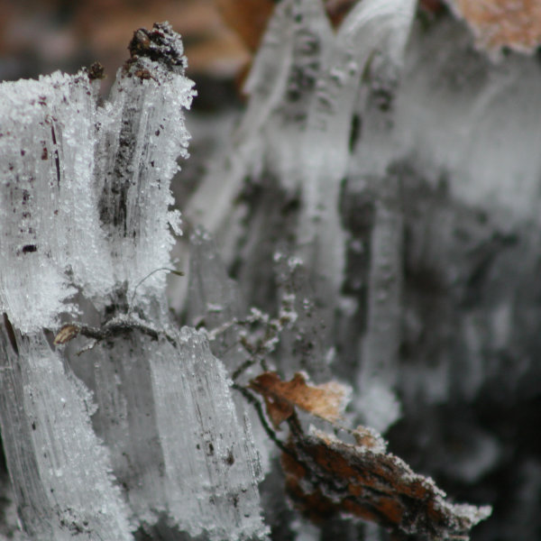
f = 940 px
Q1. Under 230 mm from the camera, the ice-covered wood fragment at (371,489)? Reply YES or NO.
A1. YES

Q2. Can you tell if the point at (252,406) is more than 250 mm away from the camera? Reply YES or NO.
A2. NO

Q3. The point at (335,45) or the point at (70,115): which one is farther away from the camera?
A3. the point at (335,45)

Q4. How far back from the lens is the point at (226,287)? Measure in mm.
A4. ~143 mm

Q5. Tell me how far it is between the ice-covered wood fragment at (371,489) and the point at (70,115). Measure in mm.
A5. ~64 mm

